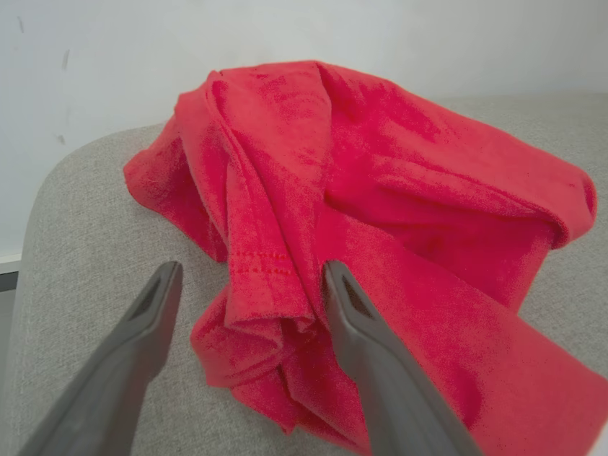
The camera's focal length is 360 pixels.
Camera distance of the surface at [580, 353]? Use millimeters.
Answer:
It's about 144 mm away.
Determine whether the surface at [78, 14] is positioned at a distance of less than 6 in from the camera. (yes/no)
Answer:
no
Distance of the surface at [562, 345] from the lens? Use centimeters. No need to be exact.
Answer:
15 cm from the camera.
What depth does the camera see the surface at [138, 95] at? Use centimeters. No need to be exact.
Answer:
About 40 cm.
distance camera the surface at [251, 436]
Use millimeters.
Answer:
I'd say 113 mm.
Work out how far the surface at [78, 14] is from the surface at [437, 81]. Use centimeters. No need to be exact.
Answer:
I get 45 cm.
